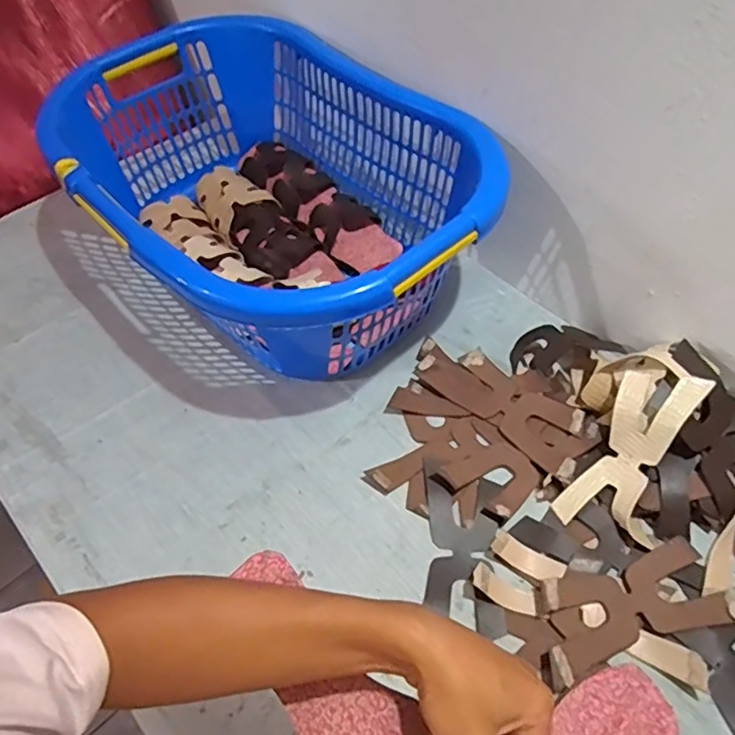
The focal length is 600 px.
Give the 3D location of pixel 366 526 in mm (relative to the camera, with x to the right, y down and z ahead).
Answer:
(-1, 176, 665)

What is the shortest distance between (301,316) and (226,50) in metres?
0.569

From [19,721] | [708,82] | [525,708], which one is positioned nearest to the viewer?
[19,721]

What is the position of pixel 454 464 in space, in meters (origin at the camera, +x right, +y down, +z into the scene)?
(0.099, 0.111, 0.687)

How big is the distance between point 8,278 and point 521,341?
0.760m

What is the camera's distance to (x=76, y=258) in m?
0.929

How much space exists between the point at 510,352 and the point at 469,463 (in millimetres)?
177

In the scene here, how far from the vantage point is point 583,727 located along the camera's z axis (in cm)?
50.0

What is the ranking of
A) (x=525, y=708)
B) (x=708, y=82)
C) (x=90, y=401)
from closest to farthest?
(x=525, y=708) < (x=708, y=82) < (x=90, y=401)

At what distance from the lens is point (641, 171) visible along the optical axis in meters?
0.620

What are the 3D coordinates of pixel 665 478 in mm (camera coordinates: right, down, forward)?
(327, 122, 659)

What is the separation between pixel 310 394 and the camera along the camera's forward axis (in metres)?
0.769

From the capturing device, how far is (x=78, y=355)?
0.830 m

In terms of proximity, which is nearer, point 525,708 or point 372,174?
point 525,708

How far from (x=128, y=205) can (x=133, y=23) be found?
1.359 ft

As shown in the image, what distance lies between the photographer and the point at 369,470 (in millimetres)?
699

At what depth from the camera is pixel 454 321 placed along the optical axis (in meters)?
0.844

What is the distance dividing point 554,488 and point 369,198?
0.514m

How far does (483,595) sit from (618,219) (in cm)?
43.7

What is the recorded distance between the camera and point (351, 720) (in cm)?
38.8

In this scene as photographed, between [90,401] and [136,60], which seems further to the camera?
[136,60]

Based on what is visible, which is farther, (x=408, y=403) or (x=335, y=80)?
(x=335, y=80)

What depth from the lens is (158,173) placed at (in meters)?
1.003
